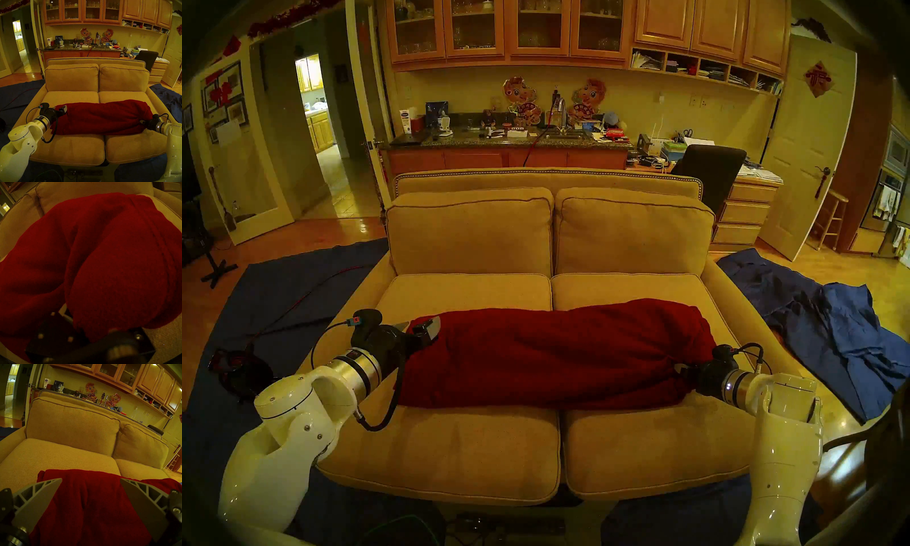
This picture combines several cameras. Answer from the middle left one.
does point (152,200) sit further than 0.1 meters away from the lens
yep

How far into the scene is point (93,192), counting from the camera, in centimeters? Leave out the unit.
36.0

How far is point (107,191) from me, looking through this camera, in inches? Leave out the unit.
13.8

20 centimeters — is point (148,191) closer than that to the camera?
nope

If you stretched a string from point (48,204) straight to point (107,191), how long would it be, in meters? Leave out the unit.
0.318

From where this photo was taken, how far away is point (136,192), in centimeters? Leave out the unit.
34.0

